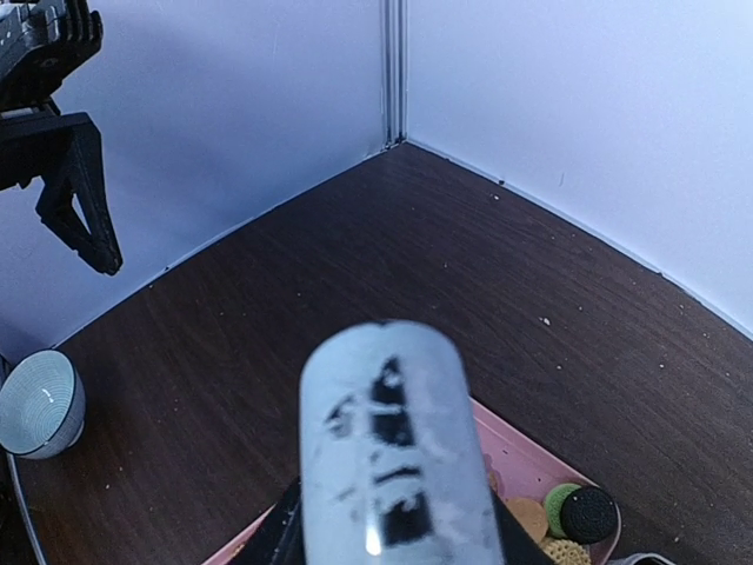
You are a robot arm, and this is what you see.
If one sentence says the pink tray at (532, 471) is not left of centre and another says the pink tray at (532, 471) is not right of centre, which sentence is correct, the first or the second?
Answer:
The first
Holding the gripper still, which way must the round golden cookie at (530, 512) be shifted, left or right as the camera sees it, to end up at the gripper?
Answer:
Left
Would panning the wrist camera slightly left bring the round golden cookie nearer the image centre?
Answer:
No
